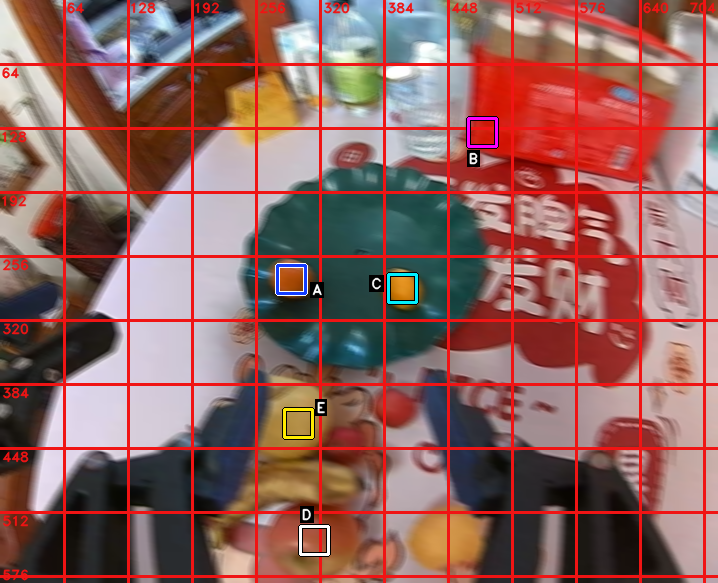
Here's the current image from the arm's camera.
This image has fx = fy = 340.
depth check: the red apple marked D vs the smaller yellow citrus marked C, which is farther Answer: The smaller yellow citrus
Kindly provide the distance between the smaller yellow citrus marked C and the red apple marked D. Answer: Approximately 8.3 inches
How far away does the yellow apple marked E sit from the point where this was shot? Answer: Approximately 8.5 inches
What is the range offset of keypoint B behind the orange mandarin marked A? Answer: Approximately 2.9 inches
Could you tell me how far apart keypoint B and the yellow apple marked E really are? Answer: Approximately 15.4 inches
